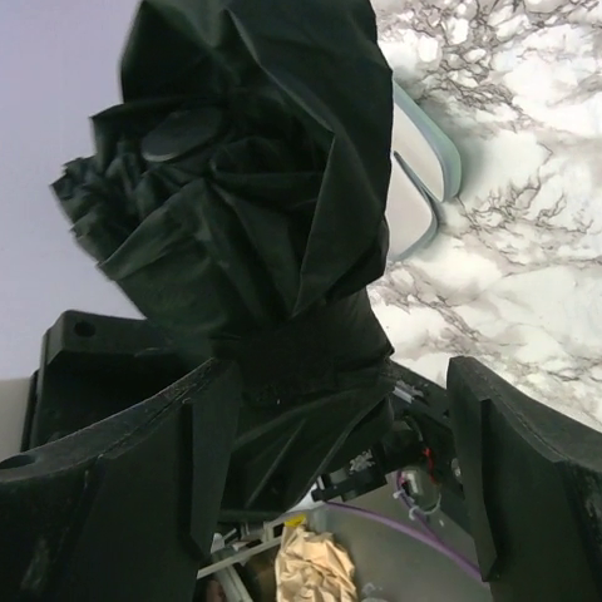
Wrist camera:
1. left/right distance from the fingertips to the umbrella
(Unit: cm)
Left by 2.6 cm
2. How far in front of the tool tip does the umbrella sit along the approach axis, ignoring sideways offset? (Unit: cm)
1.1 cm
